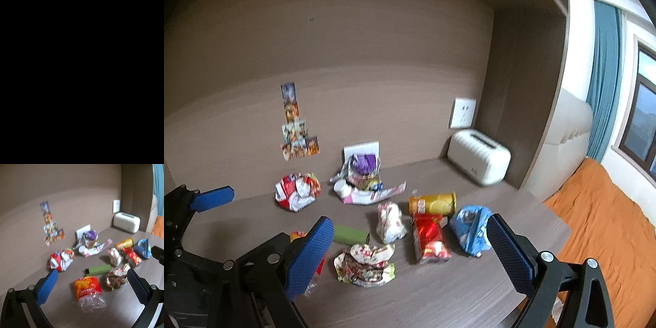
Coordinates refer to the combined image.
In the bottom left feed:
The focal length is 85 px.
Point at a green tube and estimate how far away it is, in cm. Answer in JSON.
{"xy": [99, 270], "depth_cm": 27.6}
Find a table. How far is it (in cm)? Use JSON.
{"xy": [112, 317], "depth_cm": 18.7}
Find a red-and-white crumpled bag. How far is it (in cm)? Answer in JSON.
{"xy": [61, 259], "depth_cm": 28.0}
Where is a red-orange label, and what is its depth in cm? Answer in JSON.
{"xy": [87, 292], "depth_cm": 19.6}
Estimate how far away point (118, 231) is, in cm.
50.6
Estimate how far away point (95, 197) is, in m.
0.334
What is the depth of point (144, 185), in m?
0.321
